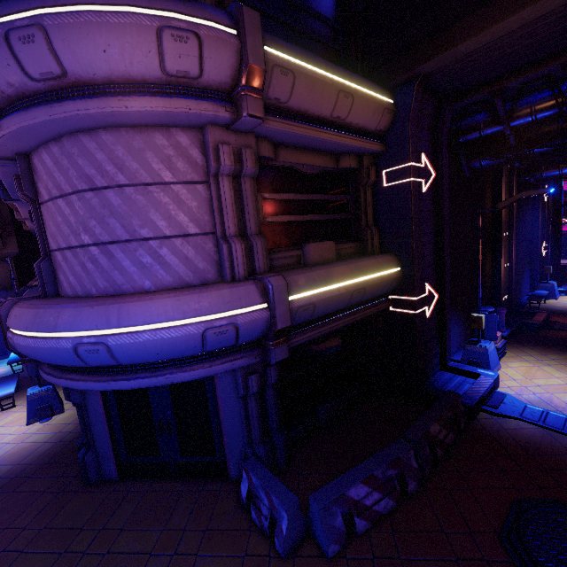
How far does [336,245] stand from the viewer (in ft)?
26.8

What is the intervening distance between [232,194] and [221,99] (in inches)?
64.7

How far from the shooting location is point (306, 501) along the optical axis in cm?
591

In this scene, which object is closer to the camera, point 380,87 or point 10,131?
point 10,131

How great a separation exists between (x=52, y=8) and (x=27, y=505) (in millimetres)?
9732

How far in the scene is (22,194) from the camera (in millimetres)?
5953

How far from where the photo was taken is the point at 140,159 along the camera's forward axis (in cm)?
521

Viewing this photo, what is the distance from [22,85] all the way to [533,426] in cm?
1295

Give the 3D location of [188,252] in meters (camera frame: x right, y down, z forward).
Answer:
(-1.89, -0.61, 5.62)

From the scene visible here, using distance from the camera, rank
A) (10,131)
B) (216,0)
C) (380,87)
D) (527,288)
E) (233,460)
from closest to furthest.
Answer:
(10,131)
(216,0)
(233,460)
(380,87)
(527,288)

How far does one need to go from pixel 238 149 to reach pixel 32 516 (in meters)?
9.12

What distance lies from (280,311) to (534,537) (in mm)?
5693

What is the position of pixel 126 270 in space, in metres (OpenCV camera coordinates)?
(-3.02, -0.25, 5.44)

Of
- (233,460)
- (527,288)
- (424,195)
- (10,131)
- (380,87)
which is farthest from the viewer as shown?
(527,288)

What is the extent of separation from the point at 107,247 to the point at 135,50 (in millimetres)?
3239

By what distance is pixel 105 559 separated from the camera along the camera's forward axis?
204 inches

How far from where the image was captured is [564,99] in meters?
7.91

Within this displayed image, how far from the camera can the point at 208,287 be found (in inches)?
206

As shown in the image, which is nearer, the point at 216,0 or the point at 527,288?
the point at 216,0

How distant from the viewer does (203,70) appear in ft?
15.4

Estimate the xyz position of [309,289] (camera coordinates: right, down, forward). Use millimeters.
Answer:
(571, 126, 6191)

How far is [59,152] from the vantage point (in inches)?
209

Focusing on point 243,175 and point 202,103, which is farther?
point 243,175
